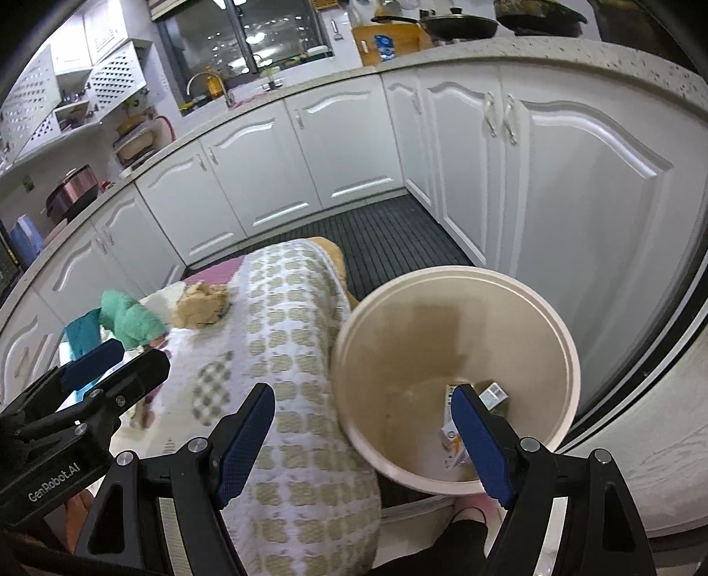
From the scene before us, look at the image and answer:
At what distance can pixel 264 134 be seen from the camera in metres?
1.153

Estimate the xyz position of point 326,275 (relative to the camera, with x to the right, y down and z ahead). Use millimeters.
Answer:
(-32, -15, 324)

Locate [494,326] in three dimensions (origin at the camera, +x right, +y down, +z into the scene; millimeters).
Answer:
(194, 49, 347)

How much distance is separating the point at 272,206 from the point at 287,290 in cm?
127.6

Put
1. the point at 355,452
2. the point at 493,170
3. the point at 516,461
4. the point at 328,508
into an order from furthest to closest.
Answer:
the point at 493,170 → the point at 355,452 → the point at 328,508 → the point at 516,461

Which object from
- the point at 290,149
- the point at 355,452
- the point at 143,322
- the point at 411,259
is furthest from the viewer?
the point at 290,149

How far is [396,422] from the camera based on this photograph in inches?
17.54

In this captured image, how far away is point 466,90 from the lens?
1.698ft

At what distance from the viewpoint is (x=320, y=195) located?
143.4 centimetres

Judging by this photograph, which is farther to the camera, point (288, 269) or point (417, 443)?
point (417, 443)

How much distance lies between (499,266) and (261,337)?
0.691 metres

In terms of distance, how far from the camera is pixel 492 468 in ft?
0.209

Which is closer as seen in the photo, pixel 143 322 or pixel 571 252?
pixel 143 322

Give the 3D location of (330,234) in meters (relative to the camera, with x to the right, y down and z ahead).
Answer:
(-0.118, -0.268, 1.376)

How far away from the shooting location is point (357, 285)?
1059 mm

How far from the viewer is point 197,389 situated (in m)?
0.219

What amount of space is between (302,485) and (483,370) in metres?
0.368

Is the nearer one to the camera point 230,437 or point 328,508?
point 230,437

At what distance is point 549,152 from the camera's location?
0.359 m

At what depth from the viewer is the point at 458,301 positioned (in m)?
0.355

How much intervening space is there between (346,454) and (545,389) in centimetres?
24.5

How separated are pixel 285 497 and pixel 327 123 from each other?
1401mm

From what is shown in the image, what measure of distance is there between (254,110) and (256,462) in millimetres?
1381
